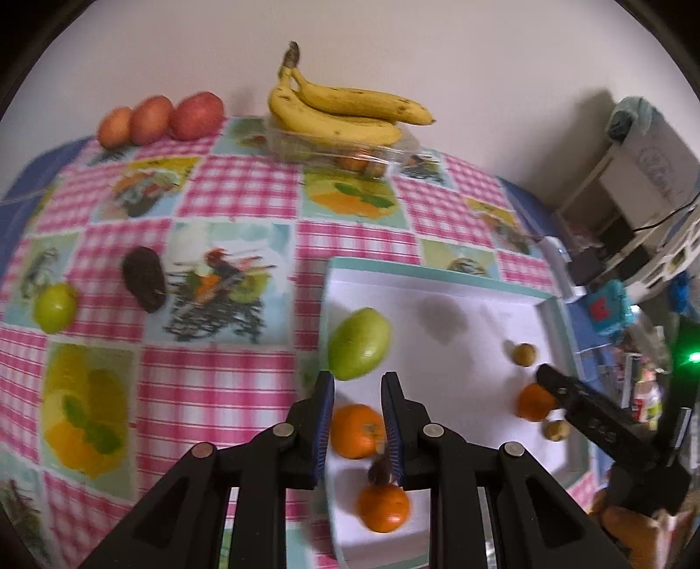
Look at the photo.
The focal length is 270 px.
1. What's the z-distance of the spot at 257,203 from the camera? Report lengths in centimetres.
Roughly 23.3cm.
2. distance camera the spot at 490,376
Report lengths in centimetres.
It's roughly 22.1cm from the lens.
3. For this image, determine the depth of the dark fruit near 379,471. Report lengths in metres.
That's 0.136m.
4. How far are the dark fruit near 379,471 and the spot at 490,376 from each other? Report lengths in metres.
Estimated: 0.144m.
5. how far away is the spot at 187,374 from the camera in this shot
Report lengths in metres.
I'd estimate 0.157m.
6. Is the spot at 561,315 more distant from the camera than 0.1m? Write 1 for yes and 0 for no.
1
